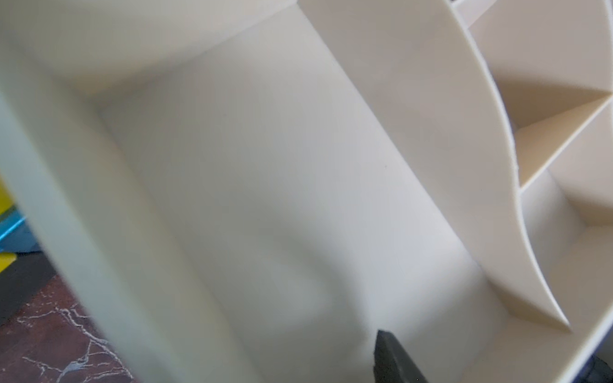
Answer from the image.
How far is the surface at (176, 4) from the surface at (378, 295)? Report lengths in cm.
The real-world distance between the surface at (176, 4) and the surface at (378, 295) is approximately 11.3cm.
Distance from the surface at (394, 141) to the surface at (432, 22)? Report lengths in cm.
Measured point to point, the surface at (432, 22) and the surface at (394, 141) are 4.6cm apart.
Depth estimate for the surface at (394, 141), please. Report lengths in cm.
The distance from the camera to the surface at (394, 141) is 12.1cm.
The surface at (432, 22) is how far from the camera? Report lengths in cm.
The distance from the camera to the surface at (432, 22) comes out to 8.3cm.
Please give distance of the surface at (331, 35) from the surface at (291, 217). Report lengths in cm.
From the surface at (331, 35) to the surface at (291, 217) it is 6.5cm.
